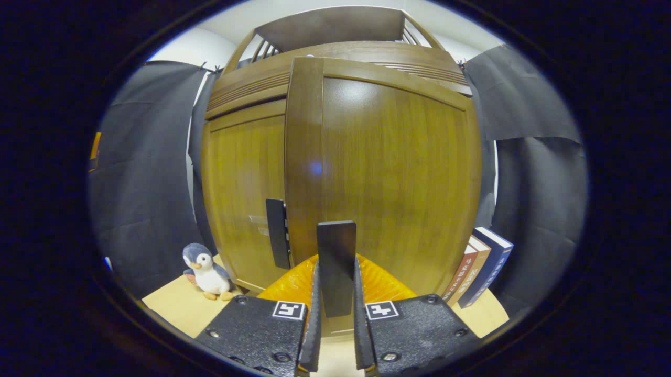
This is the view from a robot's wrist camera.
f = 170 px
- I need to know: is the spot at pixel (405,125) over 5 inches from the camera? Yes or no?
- Yes.
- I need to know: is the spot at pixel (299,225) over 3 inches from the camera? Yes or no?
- Yes.
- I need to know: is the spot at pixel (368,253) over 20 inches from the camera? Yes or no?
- No.
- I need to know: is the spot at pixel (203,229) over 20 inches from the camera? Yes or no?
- Yes.
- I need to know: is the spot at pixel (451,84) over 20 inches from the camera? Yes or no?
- No.
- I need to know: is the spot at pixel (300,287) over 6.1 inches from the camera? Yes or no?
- No.
